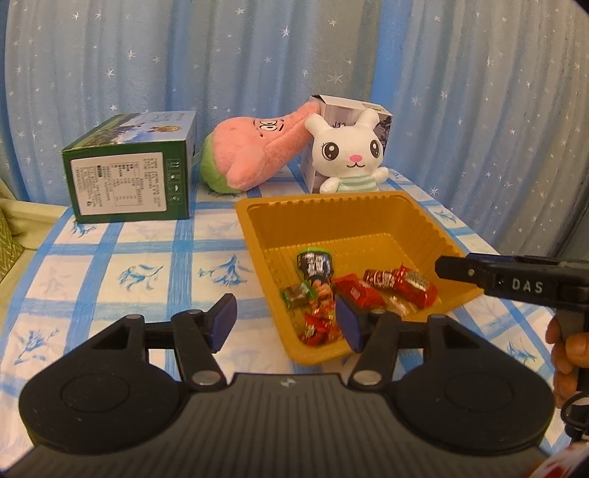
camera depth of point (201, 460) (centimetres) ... 3.5
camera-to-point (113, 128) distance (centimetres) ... 38.5
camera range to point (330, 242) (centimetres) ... 39.3
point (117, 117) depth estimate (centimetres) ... 47.5
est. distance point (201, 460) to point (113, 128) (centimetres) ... 50.6
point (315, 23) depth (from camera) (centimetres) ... 49.6
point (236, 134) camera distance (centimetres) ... 44.8
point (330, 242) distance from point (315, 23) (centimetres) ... 50.6
